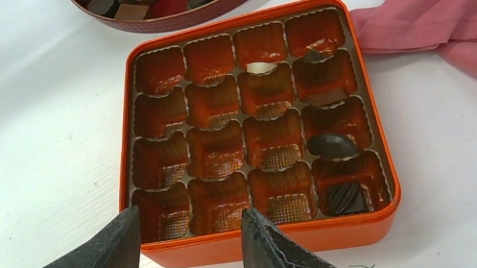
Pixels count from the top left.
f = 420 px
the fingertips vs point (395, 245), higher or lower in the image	higher
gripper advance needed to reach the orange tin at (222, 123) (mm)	166
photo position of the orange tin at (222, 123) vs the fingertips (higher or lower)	higher
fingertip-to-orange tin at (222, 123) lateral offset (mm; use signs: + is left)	-25
